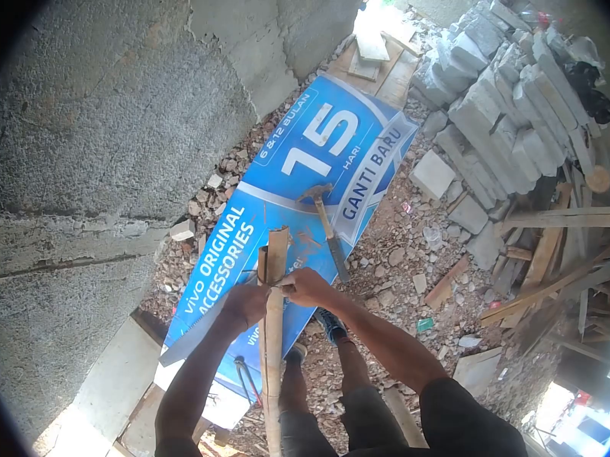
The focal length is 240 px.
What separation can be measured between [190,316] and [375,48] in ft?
5.567

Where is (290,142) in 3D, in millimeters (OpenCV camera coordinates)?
(-47, -264, 689)

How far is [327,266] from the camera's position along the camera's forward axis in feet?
2.160

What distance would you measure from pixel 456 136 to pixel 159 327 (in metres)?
2.118

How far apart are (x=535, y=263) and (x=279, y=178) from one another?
1469 millimetres

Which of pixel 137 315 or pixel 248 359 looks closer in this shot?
pixel 248 359

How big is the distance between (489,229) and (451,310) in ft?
1.738

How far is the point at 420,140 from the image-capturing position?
1161mm

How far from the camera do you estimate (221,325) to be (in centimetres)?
36.3

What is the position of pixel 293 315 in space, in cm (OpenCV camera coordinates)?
(-3.8, 26.2, 67.3)

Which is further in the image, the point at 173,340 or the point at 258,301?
the point at 173,340

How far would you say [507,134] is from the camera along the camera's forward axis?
2.433ft

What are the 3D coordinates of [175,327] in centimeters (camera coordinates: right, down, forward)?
(-47.1, 34.6, 69.1)

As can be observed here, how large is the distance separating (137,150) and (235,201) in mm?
369

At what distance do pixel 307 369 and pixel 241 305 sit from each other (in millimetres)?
917

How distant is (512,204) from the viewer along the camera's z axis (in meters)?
1.021

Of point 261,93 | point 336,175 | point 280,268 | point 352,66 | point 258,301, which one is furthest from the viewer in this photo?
point 352,66

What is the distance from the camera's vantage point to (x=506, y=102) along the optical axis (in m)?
0.705

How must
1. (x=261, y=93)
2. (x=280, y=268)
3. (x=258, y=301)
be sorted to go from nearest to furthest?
(x=258, y=301)
(x=280, y=268)
(x=261, y=93)

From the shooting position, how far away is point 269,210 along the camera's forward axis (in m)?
0.678

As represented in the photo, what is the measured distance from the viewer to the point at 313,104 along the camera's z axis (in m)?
0.693

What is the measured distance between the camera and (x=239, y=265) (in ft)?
2.234

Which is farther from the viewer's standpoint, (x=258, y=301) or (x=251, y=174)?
(x=251, y=174)
